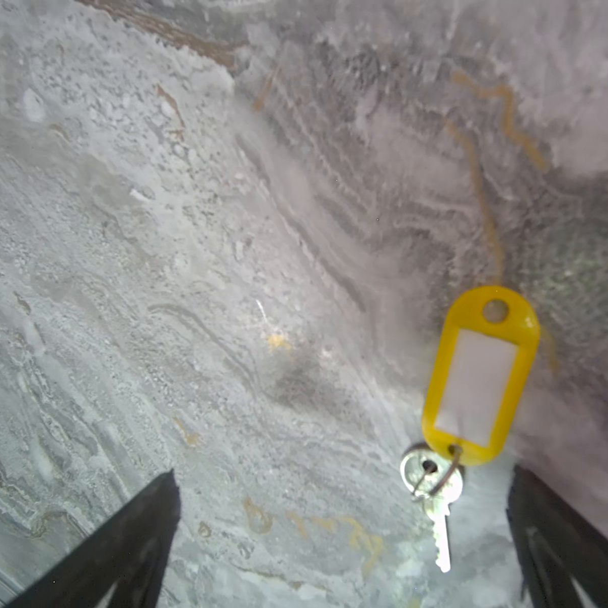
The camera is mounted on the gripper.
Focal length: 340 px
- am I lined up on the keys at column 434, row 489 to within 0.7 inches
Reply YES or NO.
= NO
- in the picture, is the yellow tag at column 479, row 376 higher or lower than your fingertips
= higher
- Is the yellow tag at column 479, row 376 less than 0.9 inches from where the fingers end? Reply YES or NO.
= NO
